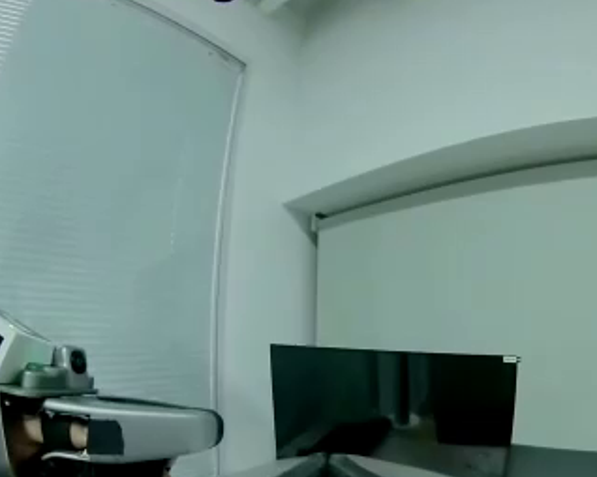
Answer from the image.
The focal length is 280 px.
Input: Which is farther out, pixel (487, 222) or pixel (310, 136)?
Output: pixel (310, 136)
Input: dist pixel (156, 117) to pixel (310, 136)? (in cm) Number only.
Output: 63.8
Input: Depth reading at pixel (231, 269)? (in cm) Number only.
Output: 105.5
Input: If you measured straight from pixel (577, 404) to pixel (231, 269) with a ruler, what would you get? (in cm) Number only.
Output: 120.0
Input: How far off is pixel (293, 314) from whoever took this picture? (in cm) Number only.
Output: 118.4
